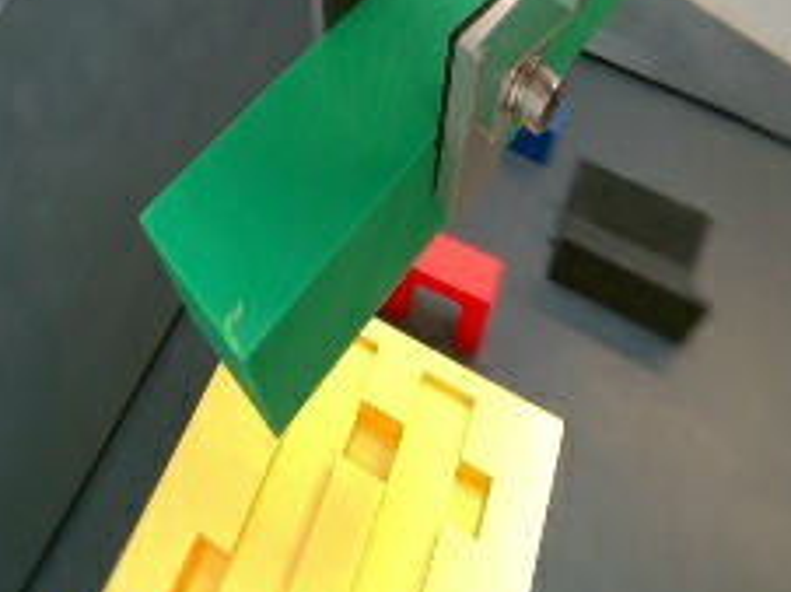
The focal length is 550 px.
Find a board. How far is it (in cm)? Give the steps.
Position in the image: (229, 530)
Endpoints: (155, 495), (551, 495)
Apparent size = 551 - 155 = 396 px
True size: about 25.2 cm
Distance from the camera = focal length * true size / apparent size = 550 * 25.2 / 396 = 35.0 cm
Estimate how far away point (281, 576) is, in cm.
33.6
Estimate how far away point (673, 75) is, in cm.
58.0
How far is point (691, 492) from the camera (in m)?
0.404
